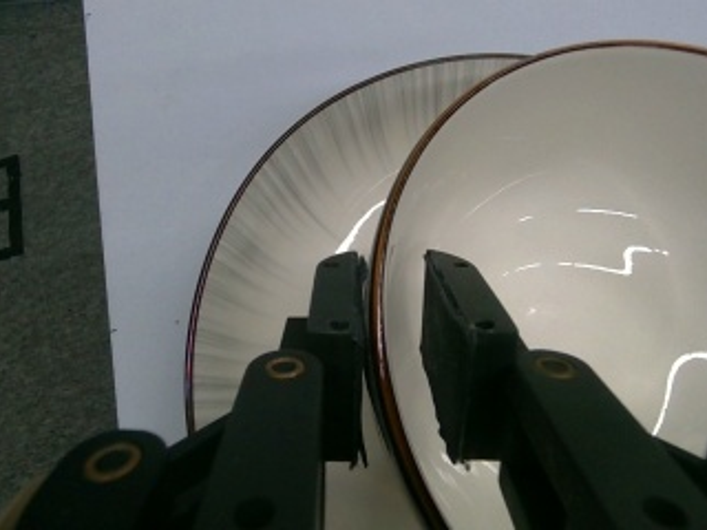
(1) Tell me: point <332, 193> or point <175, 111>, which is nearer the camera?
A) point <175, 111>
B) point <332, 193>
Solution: B)
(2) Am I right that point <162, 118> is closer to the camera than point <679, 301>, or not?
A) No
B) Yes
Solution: A)
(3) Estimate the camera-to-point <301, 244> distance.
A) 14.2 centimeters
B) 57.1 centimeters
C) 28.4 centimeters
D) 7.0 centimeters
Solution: A)
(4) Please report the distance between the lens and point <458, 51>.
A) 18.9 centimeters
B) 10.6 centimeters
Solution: A)
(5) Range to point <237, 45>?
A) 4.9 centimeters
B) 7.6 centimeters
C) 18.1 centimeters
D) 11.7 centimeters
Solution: C)
